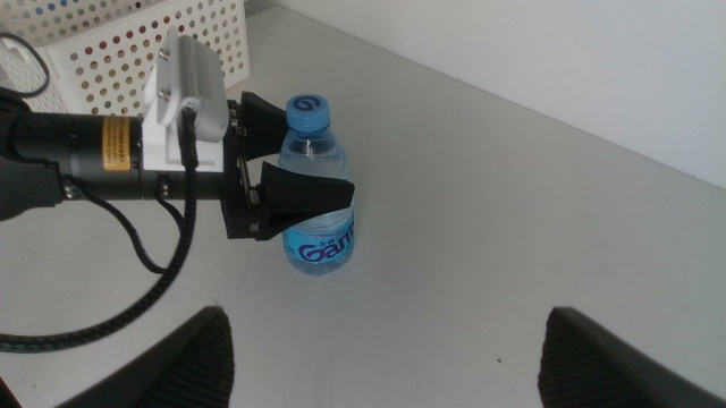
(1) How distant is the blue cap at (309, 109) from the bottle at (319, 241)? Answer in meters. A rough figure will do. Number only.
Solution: 0.12
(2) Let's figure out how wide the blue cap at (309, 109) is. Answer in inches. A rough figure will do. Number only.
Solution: 1
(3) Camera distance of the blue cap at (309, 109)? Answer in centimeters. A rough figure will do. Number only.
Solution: 36
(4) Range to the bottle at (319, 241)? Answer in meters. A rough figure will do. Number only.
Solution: 0.43
